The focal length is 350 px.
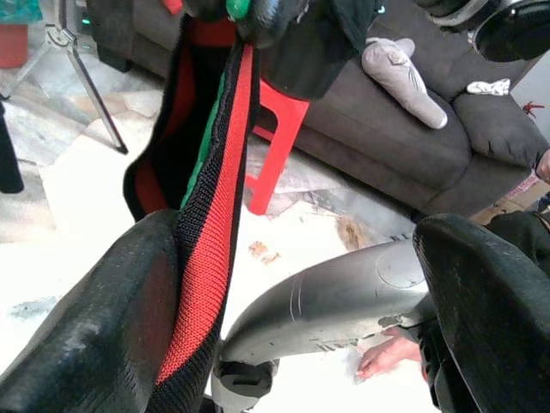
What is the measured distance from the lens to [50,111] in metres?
1.21

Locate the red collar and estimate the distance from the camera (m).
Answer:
(211, 249), 0.082 m

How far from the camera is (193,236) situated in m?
0.08

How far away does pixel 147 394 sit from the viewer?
0.07m

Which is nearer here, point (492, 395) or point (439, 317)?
point (492, 395)

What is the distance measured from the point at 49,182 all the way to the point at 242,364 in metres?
0.89

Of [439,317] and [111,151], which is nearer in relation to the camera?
[439,317]

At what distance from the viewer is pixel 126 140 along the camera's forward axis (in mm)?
1266

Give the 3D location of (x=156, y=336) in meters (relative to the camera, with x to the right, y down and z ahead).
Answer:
(-0.024, 0.026, 0.069)

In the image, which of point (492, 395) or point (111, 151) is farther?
point (111, 151)

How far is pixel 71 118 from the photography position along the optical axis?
123.5 centimetres

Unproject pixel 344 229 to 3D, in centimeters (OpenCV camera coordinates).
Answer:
(26.2, 9.5, 139.2)

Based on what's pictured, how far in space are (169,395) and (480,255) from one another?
71mm

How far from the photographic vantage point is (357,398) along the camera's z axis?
0.92 m

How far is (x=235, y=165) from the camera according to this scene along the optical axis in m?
0.10

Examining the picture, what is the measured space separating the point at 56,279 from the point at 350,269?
808 millimetres

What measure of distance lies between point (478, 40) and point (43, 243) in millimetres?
1011

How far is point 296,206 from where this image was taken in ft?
4.47
